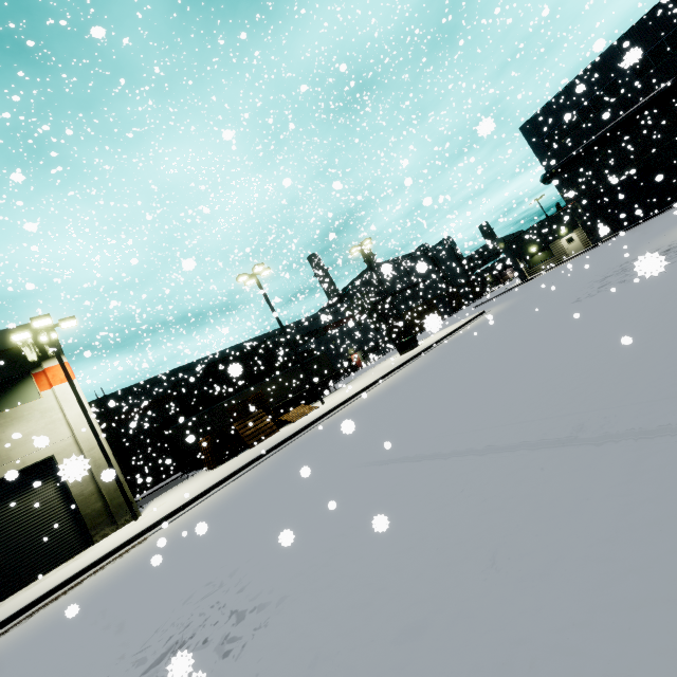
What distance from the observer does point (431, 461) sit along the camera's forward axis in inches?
194

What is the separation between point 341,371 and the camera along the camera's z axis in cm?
2942

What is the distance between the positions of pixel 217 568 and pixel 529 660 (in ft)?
16.3

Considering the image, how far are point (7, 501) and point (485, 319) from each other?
26262 millimetres

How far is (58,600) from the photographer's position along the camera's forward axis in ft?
30.3

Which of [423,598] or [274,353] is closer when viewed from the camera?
[423,598]

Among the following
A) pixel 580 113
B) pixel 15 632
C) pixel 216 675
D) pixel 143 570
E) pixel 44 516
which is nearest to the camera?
pixel 216 675

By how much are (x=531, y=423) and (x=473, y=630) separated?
291 cm

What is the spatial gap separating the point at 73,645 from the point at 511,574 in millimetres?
7088

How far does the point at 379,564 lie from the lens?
325cm

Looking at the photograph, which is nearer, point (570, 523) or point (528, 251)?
point (570, 523)

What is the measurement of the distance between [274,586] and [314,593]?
790 mm

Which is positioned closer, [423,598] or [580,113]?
[423,598]

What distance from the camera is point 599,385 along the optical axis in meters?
4.42

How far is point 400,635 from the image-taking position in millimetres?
2361

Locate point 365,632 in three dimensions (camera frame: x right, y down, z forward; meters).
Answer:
(0.20, 2.22, 2.55)

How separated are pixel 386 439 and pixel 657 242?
51.0ft

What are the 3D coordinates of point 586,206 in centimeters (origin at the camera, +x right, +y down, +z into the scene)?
(2576, -1368, 3516)

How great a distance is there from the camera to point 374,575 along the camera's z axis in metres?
3.13

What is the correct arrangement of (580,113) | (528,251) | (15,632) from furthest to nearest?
(528,251) > (580,113) > (15,632)

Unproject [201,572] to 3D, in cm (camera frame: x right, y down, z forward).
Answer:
(-224, 383, 554)

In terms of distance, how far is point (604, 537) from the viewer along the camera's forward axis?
2.24 metres

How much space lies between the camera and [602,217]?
34562mm
